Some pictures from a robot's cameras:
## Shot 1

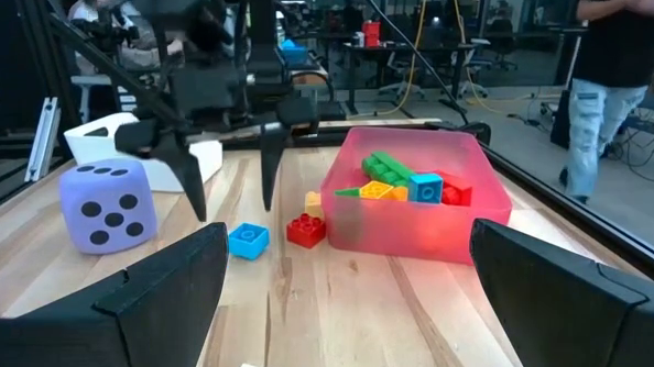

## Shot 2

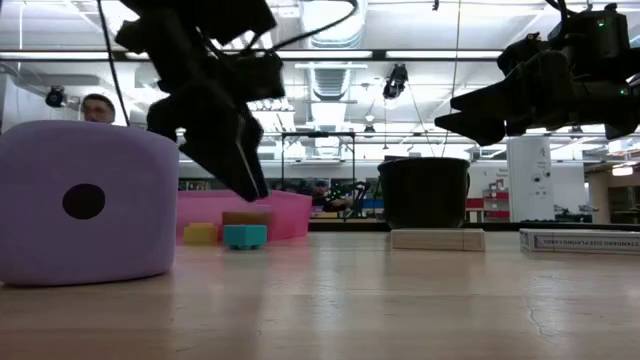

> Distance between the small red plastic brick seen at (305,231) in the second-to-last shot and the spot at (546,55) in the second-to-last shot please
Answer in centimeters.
around 539.7 centimetres
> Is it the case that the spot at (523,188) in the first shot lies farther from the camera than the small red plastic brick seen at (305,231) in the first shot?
yes
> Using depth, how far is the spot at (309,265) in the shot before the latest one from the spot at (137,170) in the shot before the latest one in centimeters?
around 21.2 centimetres
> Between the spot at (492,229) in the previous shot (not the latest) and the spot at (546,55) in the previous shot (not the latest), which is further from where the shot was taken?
the spot at (546,55) in the previous shot (not the latest)
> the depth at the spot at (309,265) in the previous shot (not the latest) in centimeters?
around 36.0 centimetres
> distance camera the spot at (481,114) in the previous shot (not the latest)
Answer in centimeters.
around 397.1 centimetres
